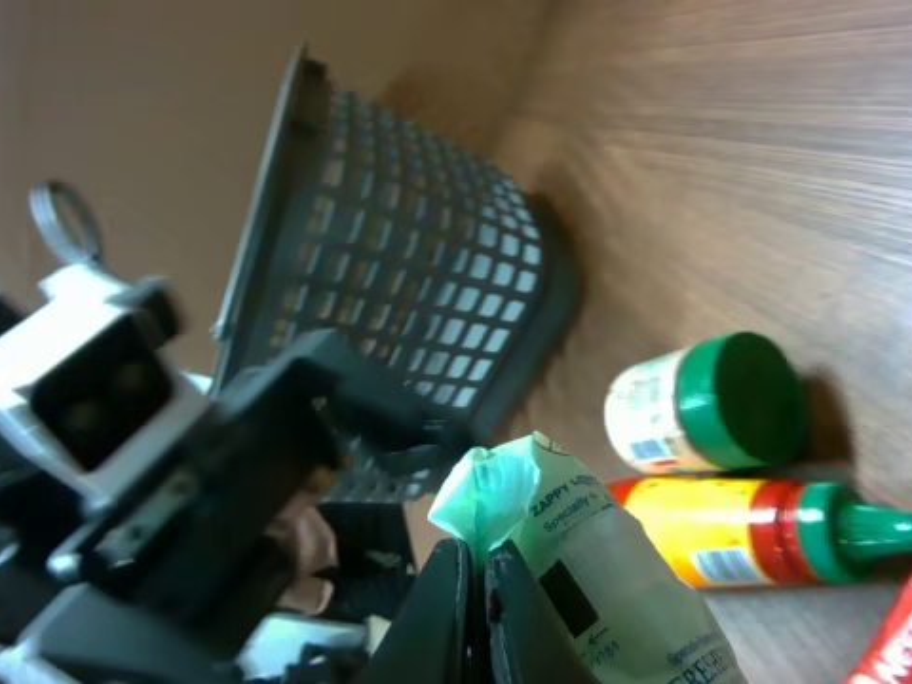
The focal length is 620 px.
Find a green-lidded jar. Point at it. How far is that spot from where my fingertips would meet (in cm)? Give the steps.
Where the fingertips would meet: at (474, 567), depth ≈ 9.5 cm
Green-lidded jar: at (707, 405), depth ≈ 28.6 cm
Forward = object depth − fingertip depth = 28.6 − 9.5 = 19.1 cm
Right of the fingertips ≈ 10.8 cm
Down from the fingertips ≈ -0.5 cm
Total distance = √(forward² + right² + down²) = √(19.1² + 10.8² + (-0.5)²) = 21.9 cm
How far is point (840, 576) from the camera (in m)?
0.248
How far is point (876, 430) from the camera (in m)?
0.273
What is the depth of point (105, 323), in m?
0.181
